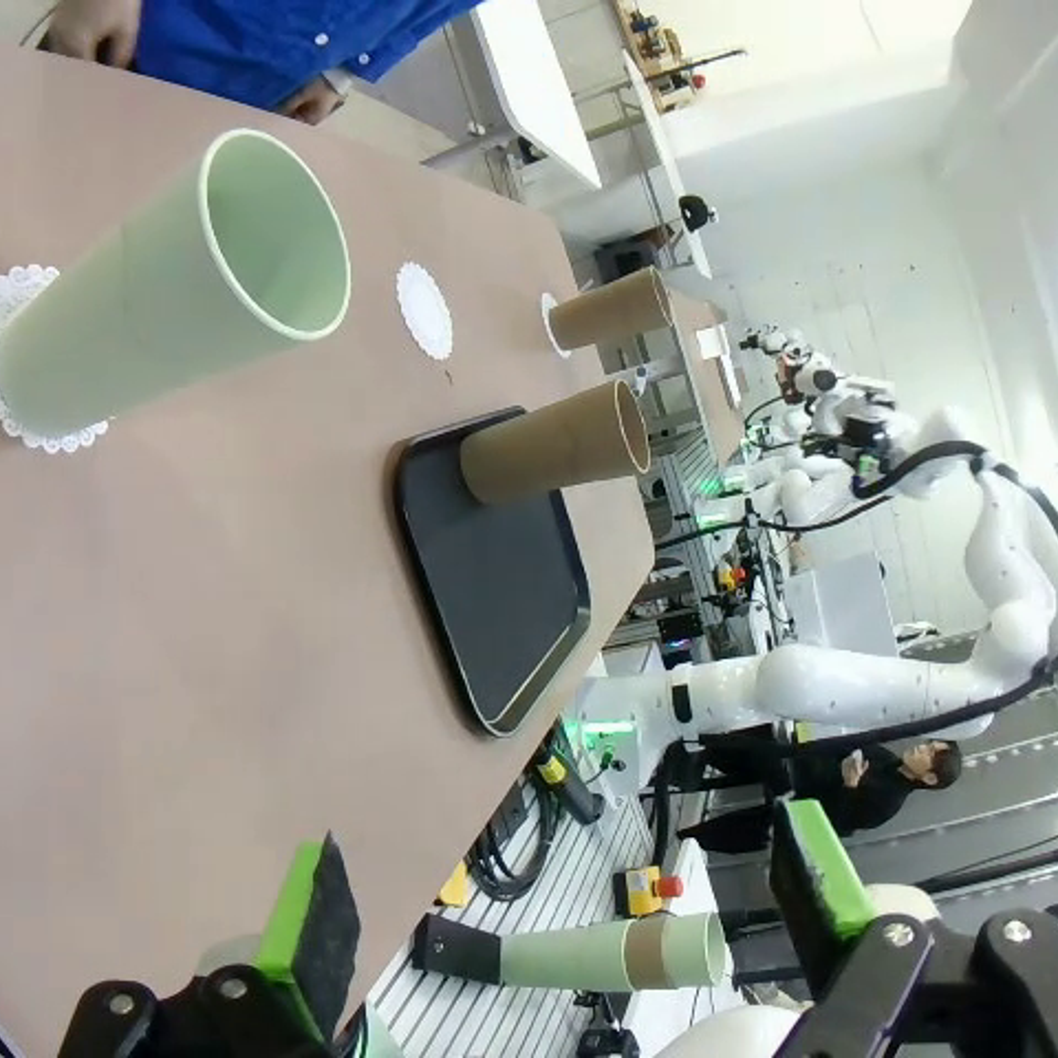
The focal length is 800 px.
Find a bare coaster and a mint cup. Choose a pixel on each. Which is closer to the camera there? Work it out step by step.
Bare coaster: pixel (426, 309), depth ≈ 71.8 cm
Mint cup: pixel (184, 274), depth ≈ 23.4 cm
Comparison: 23.4 < 71.8
Closer: mint cup
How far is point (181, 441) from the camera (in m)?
0.404
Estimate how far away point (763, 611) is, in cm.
292.6
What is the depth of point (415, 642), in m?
0.594
